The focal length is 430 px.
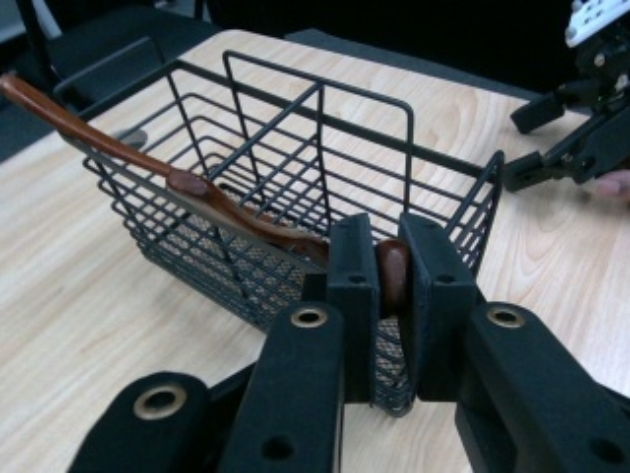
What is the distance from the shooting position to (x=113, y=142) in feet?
0.730

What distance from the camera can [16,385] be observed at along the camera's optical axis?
275 millimetres

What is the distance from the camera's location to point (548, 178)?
12.02 inches

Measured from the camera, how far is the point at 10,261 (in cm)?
34.5

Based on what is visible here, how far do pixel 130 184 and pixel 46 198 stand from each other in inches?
2.92

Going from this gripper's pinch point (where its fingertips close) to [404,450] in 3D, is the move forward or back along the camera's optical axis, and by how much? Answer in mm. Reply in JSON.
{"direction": "forward", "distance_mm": 112}

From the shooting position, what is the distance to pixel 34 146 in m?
0.445

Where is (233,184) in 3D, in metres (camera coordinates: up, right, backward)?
(0.045, -0.070, -0.373)

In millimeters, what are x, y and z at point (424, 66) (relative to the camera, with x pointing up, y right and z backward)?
(566, 365, -1392)

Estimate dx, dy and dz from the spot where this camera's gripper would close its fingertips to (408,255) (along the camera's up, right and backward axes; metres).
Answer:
(0.002, 0.003, 0.019)

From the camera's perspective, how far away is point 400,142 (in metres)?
0.194

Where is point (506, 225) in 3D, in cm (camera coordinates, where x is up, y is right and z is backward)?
(0.8, 14.6, -31.5)

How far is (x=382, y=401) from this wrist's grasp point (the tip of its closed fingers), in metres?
0.143

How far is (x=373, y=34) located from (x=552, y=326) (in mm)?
1451

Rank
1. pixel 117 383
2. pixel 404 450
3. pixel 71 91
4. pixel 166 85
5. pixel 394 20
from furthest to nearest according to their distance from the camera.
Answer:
pixel 394 20 > pixel 71 91 > pixel 166 85 > pixel 117 383 > pixel 404 450

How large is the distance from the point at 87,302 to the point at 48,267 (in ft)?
0.182

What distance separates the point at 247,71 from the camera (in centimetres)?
50.8

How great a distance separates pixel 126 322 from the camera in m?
0.297

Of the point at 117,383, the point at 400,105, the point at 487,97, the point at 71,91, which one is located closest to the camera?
the point at 400,105

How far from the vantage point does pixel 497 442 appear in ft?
0.217

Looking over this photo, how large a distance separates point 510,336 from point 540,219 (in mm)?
288

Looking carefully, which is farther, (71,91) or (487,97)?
(71,91)

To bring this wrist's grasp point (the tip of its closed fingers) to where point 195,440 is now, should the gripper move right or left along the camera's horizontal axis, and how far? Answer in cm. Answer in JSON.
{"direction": "left", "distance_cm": 3.3}

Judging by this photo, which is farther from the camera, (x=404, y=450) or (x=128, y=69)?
(x=128, y=69)

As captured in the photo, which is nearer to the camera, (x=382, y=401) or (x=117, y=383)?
(x=382, y=401)

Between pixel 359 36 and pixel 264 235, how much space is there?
5.111ft

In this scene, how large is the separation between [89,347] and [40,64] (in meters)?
0.702
